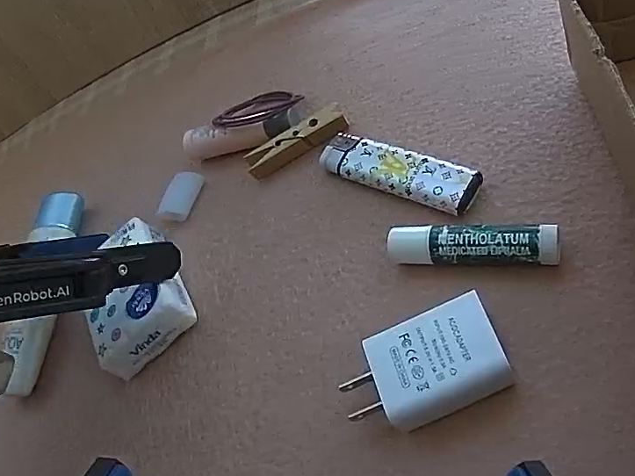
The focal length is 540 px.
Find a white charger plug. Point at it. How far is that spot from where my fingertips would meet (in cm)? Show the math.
Where the fingertips would meet: pixel (320, 468), depth ≈ 12.9 cm
White charger plug: pixel (437, 361), depth ≈ 18.4 cm
Ahead = object depth − fingertip depth = 18.4 − 12.9 = 5.5 cm
Right of the fingertips ≈ 4.1 cm
Down from the fingertips ≈ -2.2 cm
Straight-line distance = √(ahead² + right² + down²) = √(5.5² + 4.1² + (-2.2)²) = 7.2 cm
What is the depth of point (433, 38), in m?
0.275
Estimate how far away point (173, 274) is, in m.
0.254
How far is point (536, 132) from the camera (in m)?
0.224
